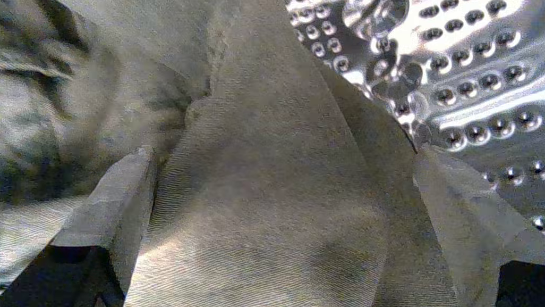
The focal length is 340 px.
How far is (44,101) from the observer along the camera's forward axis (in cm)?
16.6

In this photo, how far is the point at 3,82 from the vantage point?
15.6cm

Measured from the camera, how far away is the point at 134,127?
0.174m

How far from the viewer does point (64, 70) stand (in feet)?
0.586

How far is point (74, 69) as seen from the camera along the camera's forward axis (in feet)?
0.597

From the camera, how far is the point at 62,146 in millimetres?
169

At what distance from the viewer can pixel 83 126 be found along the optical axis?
0.568 feet

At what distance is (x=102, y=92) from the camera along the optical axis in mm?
181

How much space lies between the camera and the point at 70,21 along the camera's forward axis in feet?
0.648
